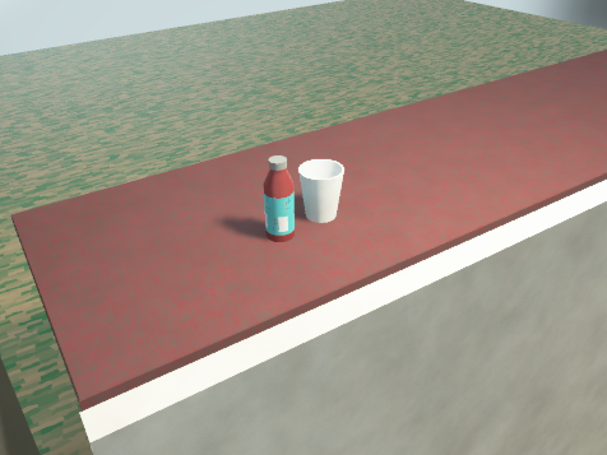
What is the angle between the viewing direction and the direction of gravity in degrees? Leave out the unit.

57

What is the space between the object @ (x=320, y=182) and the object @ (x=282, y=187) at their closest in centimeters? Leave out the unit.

3.3

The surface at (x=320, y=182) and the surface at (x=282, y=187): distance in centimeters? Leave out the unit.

8.3

